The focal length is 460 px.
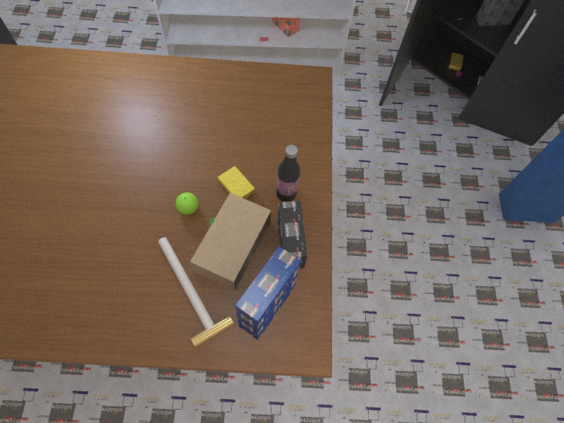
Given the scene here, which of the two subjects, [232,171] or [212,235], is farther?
[232,171]

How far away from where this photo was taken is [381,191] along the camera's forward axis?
211.5 centimetres

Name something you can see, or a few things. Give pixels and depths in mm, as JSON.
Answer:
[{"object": "sponge", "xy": [236, 183], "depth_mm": 1337}, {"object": "box", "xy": [292, 230], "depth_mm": 1211}, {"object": "hammer", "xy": [194, 299], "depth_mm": 1192}]

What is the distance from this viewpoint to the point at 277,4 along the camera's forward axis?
6.880 ft

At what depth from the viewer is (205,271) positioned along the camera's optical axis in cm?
119.6

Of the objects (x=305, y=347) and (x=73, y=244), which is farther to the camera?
(x=73, y=244)

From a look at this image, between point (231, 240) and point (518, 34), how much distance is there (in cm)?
144.1

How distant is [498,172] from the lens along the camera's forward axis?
2190 mm

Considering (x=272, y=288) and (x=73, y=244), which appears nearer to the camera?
(x=272, y=288)

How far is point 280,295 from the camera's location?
3.552ft

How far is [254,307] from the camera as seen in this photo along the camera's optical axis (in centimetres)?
99.6

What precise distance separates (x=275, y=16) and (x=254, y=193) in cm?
108.7

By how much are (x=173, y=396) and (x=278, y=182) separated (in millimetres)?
948

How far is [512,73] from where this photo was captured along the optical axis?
1969mm

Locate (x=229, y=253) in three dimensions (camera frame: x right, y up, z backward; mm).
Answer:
(-136, -108, -1194)

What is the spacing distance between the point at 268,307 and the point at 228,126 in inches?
26.38

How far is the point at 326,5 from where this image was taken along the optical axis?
2.110 metres

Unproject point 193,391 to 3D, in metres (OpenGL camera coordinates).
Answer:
(-0.327, -0.665, -1.709)
